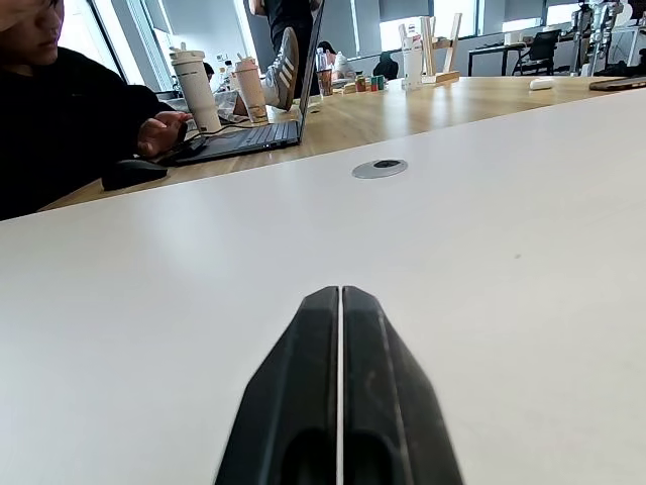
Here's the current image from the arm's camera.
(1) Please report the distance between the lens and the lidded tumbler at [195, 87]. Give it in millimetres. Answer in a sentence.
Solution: It's 806 mm away.
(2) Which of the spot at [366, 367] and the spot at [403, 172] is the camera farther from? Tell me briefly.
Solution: The spot at [403, 172], by depth.
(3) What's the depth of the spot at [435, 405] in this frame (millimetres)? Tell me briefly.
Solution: Roughly 58 mm from the viewpoint.
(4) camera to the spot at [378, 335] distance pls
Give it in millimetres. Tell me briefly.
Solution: 68 mm.
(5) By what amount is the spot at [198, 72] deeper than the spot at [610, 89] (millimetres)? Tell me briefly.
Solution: About 295 mm.
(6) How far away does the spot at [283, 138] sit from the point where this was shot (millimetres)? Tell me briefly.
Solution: Roughly 569 mm.
